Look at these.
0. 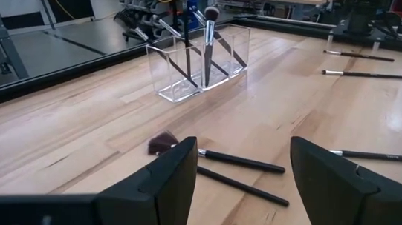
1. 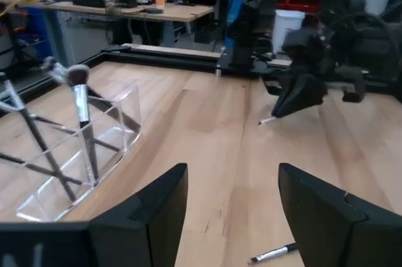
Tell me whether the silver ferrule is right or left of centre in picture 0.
right
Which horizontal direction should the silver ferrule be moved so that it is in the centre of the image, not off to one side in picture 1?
right
